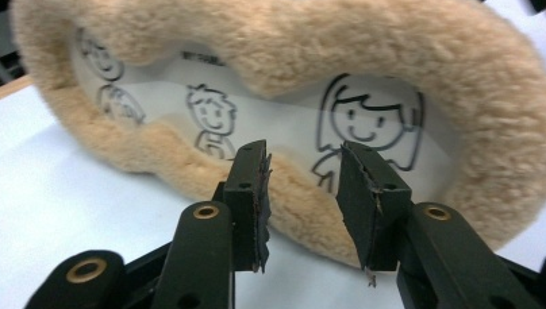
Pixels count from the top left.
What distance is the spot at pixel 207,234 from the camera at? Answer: Roughly 0.065 m
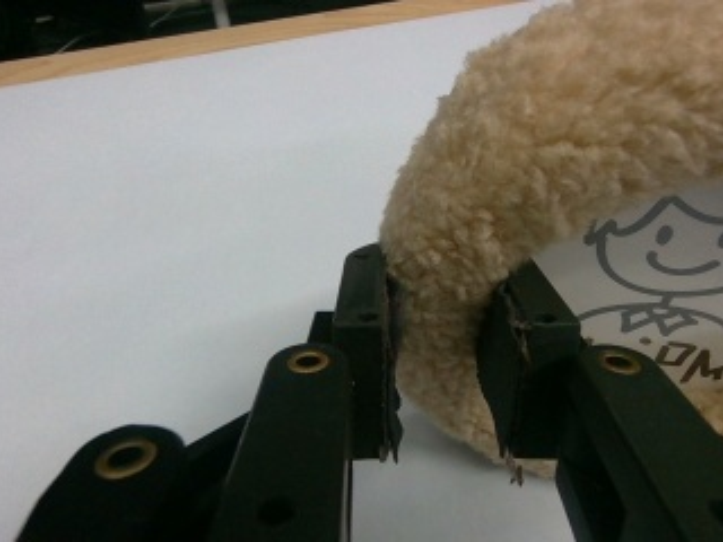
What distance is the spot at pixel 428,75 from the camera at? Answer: Roughly 0.294 m
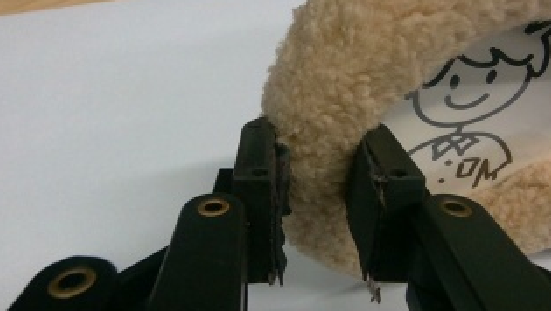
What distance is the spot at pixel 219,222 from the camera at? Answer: Roughly 0.069 m
